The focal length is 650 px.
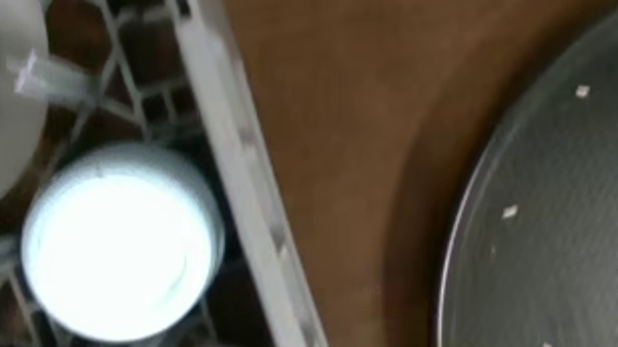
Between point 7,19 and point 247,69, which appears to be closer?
point 7,19

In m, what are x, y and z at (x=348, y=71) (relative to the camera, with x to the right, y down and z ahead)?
(0.019, -0.048, 0.315)

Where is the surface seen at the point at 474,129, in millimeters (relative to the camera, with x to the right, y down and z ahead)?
(82, -22, 317)

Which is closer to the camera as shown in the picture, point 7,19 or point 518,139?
point 7,19

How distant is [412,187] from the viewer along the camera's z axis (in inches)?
12.45

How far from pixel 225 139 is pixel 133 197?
0.111 ft

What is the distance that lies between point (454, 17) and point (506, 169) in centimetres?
7.8

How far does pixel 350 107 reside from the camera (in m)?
0.32

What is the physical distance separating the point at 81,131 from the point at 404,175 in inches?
5.82

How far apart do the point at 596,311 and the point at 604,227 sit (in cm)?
4.3

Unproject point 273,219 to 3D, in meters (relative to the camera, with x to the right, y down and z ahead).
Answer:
(-0.013, 0.018, 0.251)

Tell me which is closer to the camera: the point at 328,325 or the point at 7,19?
the point at 7,19

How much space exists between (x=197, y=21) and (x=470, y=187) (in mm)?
148

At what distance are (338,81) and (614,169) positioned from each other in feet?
0.48

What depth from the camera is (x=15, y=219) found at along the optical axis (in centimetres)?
30.8

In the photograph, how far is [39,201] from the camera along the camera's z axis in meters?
0.21

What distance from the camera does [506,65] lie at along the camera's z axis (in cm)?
31.7

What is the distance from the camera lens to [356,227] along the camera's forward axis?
12.43 inches

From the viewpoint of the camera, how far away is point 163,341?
9.82 inches

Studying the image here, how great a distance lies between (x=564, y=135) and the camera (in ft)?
1.03

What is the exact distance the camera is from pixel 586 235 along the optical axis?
0.32 metres
